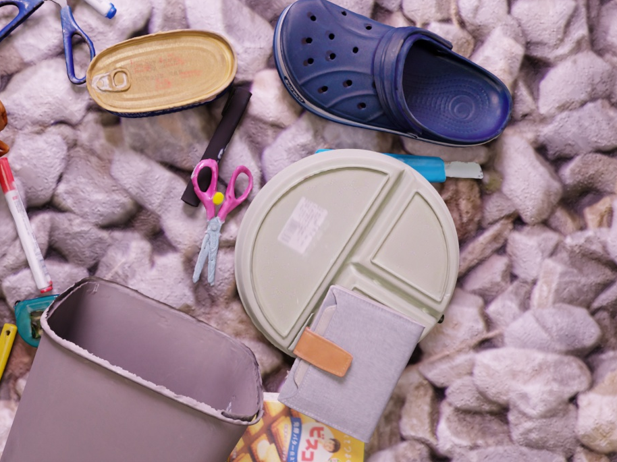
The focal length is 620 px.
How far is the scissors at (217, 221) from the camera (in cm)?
64.1
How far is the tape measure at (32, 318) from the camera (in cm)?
63.8
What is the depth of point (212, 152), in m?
0.628
